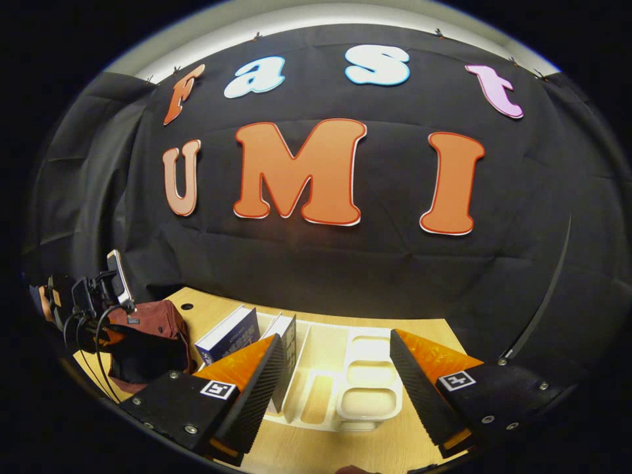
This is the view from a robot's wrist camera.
Operator: I need to know: is the spot at pixel (448, 269) nearer the camera than the bookshelf @ (359, 388) is?
Robot: No.
Operator: depth of the spot at pixel (389, 122)
[inches] No need to be exact.
Robot: 16 inches.
Operator: Can you tell if the spot at pixel (163, 141) is closer to the camera than the spot at pixel (185, 269)?
Robot: Yes.
Operator: I'd like the distance from the camera to the spot at pixel (328, 147). [inches] No need to be exact.
Robot: 18 inches.
Operator: Tell me how far into the scene the spot at pixel (315, 226) sits, measured from the camera. [inches] No need to be exact.
Robot: 21 inches.
Operator: Camera distance of the spot at pixel (151, 274)? [inches] No need to be exact.
Robot: 27 inches.
